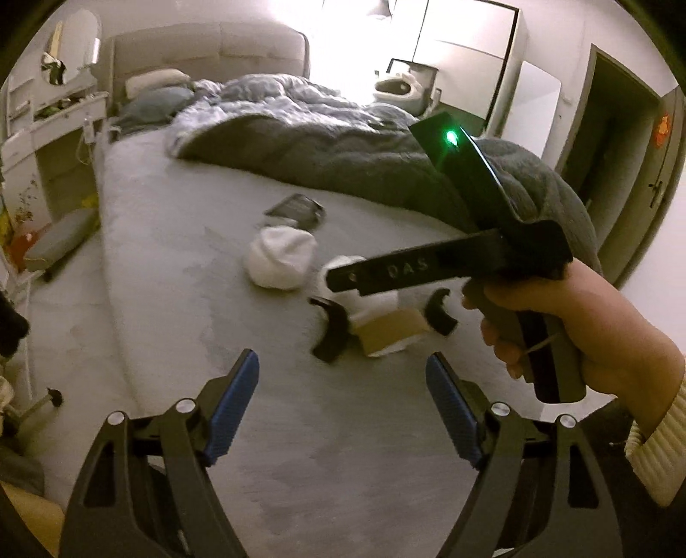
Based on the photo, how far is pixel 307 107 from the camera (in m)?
1.078

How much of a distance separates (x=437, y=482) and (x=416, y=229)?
1.039 feet

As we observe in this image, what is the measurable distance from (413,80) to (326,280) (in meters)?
2.017

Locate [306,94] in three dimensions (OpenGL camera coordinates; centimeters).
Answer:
(-20.0, 110.1, -123.5)

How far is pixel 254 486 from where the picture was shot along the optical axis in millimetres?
125

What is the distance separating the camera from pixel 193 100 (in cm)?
81.0

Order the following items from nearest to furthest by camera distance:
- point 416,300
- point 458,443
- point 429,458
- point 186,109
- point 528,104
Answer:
point 458,443, point 429,458, point 416,300, point 186,109, point 528,104

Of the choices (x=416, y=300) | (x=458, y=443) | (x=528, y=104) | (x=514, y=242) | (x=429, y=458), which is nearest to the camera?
(x=458, y=443)

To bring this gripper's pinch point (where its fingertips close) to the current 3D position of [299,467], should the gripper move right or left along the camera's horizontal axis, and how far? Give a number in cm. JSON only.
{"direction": "left", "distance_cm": 2.7}

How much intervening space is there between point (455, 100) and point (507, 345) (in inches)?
86.11

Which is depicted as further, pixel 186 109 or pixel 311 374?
pixel 186 109

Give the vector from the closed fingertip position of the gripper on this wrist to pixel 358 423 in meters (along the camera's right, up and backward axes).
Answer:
(0.012, -0.062, -0.035)

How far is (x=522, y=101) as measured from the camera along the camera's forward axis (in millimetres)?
1420

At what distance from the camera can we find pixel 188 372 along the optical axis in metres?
0.171

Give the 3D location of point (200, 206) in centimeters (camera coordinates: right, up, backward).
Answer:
(-20.3, 11.2, -33.2)

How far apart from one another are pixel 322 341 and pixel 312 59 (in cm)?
234.3

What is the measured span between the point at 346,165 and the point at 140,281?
333 millimetres

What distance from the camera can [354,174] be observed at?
385 millimetres

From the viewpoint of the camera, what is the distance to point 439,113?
0.122m

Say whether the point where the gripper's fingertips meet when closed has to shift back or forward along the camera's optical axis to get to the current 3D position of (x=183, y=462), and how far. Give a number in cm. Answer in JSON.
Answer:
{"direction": "back", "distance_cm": 8.4}

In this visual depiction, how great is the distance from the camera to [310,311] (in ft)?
0.756

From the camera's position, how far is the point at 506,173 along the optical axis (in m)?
0.326

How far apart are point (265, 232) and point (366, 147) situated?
0.327 metres

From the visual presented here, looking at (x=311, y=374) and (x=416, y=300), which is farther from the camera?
(x=416, y=300)

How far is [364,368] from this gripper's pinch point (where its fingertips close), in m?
0.076

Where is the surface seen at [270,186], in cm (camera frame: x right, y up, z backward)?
(-11.3, 15.7, -39.7)

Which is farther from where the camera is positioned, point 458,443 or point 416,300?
point 416,300
